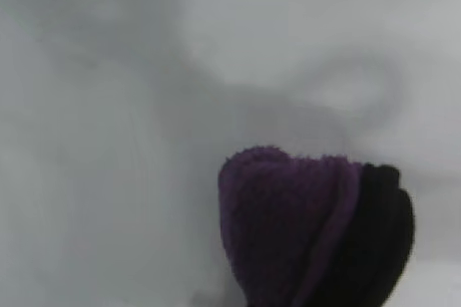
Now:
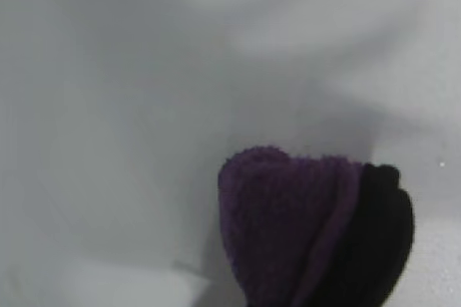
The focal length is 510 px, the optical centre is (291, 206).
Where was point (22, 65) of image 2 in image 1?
[167, 170]
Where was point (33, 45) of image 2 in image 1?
[183, 155]
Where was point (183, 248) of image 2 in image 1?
out of view
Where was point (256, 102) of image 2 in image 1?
hidden
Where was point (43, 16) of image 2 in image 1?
[200, 132]
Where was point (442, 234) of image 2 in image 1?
out of view
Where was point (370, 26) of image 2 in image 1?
out of view
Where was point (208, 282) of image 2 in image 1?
out of view
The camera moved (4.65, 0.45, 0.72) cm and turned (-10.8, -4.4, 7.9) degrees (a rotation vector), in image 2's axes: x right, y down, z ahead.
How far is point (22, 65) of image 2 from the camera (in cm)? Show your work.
Same point in image 1: (167, 170)
Lens distortion: small
Corrected for the turn = (167, 170) rotated by (10.8, 4.4, -7.9) degrees = (194, 88)
Disparity in x = 194 - 22 = 172 px
Pixels from centre = 194 - 291 = -97 px
Depth = (focal length × move right - pixels from centre × move ahead) / disparity = (510 × 4.65 - (-97) × 0.72) / 172 = (2371.5 - (-69.84)) / 172 = 2441.34 / 172 = 14.2 cm
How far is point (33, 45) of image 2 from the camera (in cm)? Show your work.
Same point in image 1: (183, 155)
Lens distortion: small
Corrected for the turn = (183, 155) rotated by (10.8, 4.4, -7.9) degrees = (208, 70)
Disparity in x = 208 - 33 = 175 px
Pixels from centre = 208 - 291 = -83 px
Depth = (focal length × move right - pixels from centre × move ahead) / disparity = (510 × 4.65 - (-83) × 0.72) / 175 = (2371.5 - (-59.76)) / 175 = 2431.26 / 175 = 13.9 cm
